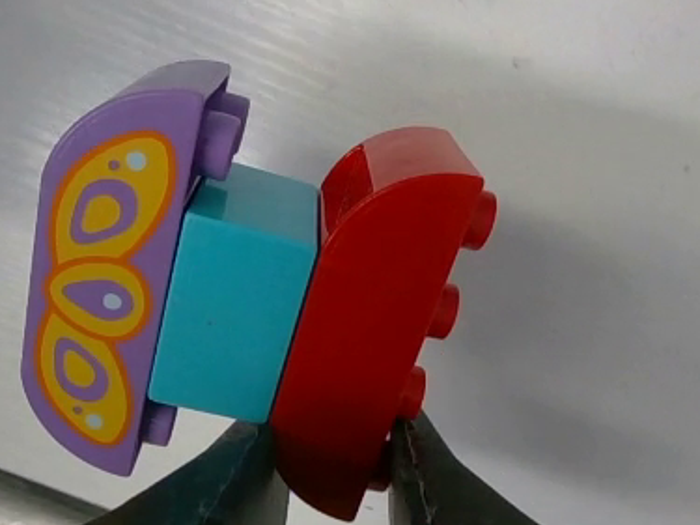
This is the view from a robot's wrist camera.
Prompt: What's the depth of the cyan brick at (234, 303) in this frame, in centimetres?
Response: 11.1 centimetres

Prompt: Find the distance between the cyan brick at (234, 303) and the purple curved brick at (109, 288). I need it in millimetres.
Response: 19 millimetres

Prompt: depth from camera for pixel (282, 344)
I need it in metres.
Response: 0.114 metres

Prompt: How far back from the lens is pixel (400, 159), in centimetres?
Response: 11.3 centimetres

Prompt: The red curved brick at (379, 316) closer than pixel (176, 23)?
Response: Yes

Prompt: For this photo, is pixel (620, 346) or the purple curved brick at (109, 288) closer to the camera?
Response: The purple curved brick at (109, 288)

